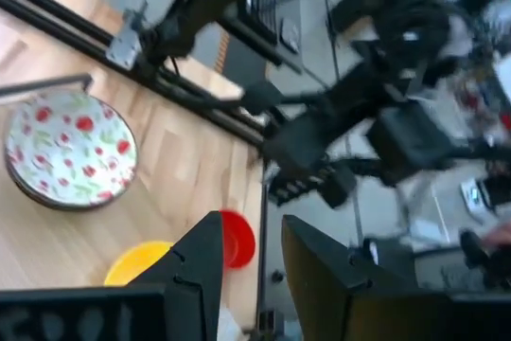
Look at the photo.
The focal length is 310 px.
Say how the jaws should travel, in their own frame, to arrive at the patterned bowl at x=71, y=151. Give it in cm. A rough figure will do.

Left 18 cm, then down 4 cm, then forward 23 cm

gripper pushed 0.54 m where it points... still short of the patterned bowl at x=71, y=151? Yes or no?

No

